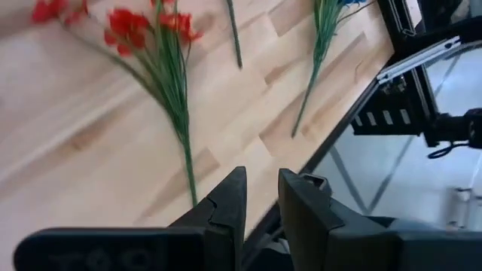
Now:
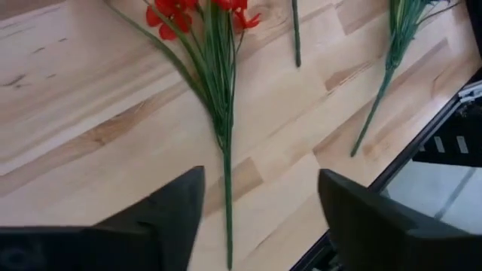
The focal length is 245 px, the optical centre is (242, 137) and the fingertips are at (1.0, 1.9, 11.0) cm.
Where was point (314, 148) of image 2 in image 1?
[260, 134]
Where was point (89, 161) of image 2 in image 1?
[71, 164]
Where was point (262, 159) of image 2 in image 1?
[217, 148]
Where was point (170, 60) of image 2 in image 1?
[129, 73]
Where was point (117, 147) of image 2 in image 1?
[94, 151]
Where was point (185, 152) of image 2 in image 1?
[151, 148]
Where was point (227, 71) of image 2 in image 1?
[180, 78]
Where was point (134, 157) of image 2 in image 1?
[109, 157]
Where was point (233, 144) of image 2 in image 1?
[191, 138]
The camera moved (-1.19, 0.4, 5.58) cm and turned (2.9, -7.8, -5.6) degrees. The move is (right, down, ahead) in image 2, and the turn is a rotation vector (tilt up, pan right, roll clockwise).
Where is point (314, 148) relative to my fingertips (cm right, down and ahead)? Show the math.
In image 1: (260, 134)
Lens distortion: small
Corrected for the turn = (260, 134) rotated by (-2.9, 7.8, 5.6) degrees = (294, 150)
Parallax in x = 294 - 314 = -20 px
Pixels from centre = 294 - 242 = 52 px
Depth = (focal length * move right - pixels from centre * move ahead) / parallax = (245 * (-1.19) - 52 * 5.58) / (-20) = (-291.55 - 290.16) / (-20) = -581.71 / (-20) = 29.1 cm
Right of the camera = (x - centre x) * depth / focal length = (314 - 242) * 29.1 / 245 = 8.6 cm
Down from the camera = (y - centre y) * depth / focal length = (148 - 137) * 29.1 / 245 = 1.3 cm
From the fingertips = (right, down, depth) - fingertips = (8.6, 1.3, 29.1) - (1.0, 1.9, 11.0) = (7.6, -0.6, 18.1) cm
Between the fingers? no
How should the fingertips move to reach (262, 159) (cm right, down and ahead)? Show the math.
In image 1: (217, 148)
Lens distortion: small
Corrected for the turn = (217, 148) rotated by (-2.9, 7.8, 5.6) degrees = (249, 160)
Parallax in x = 249 - 262 = -13 px
Pixels from centre = 249 - 242 = 7 px
Depth = (focal length * move right - pixels from centre * move ahead) / parallax = (245 * (-1.19) - 7 * 5.58) / (-13) = (-291.55 - 39.06) / (-13) = -330.61 / (-13) = 25.4 cm
Right of the camera = (x - centre x) * depth / focal length = (262 - 242) * 25.4 / 245 = 2.1 cm
Down from the camera = (y - centre y) * depth / focal length = (159 - 137) * 25.4 / 245 = 2.3 cm
From the fingertips = (right, down, depth) - fingertips = (2.1, 2.3, 25.4) - (1.0, 1.9, 11.0) = (1.1, 0.4, 14.4) cm
Between the fingers? no
